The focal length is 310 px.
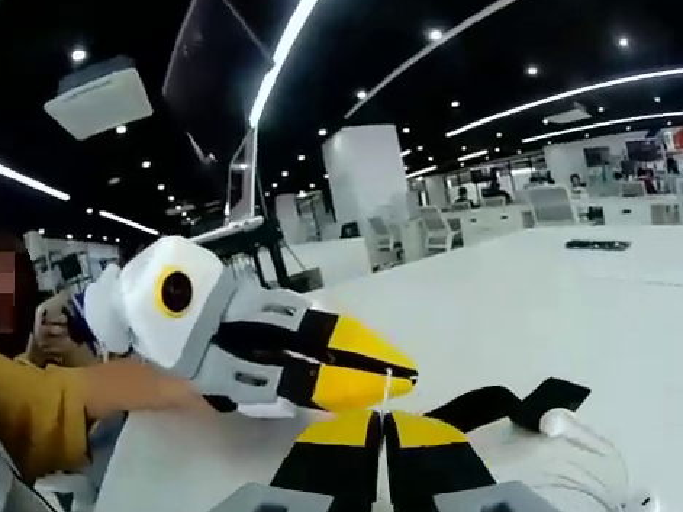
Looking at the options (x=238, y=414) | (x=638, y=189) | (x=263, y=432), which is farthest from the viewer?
(x=638, y=189)

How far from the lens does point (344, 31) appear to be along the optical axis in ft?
8.37

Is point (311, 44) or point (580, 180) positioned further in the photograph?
point (580, 180)

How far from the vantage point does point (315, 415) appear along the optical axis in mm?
202

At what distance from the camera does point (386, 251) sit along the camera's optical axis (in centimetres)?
452.3

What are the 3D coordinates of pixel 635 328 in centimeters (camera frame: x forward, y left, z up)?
(16.8, -25.3, -5.8)

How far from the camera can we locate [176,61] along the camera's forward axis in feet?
2.40

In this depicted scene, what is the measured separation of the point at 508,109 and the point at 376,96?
2.27 meters

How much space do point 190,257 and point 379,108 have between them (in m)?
4.97

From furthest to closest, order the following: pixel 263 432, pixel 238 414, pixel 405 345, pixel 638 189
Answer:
pixel 638 189 > pixel 405 345 > pixel 238 414 > pixel 263 432

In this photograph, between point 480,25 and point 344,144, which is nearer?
point 480,25

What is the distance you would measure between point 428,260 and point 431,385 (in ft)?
1.86

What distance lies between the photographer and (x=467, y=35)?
2.60m

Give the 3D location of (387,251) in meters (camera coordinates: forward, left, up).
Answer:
(4.498, -0.681, 0.067)

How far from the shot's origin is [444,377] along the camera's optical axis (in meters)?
0.21

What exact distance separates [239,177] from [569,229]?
1001 mm

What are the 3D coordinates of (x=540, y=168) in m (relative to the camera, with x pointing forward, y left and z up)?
(4.494, -3.467, 1.650)

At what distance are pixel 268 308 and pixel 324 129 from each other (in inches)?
208.02

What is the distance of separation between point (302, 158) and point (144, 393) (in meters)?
5.75

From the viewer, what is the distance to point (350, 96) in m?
4.02

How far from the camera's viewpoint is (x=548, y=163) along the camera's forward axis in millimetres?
4529

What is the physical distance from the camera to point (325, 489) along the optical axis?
58mm
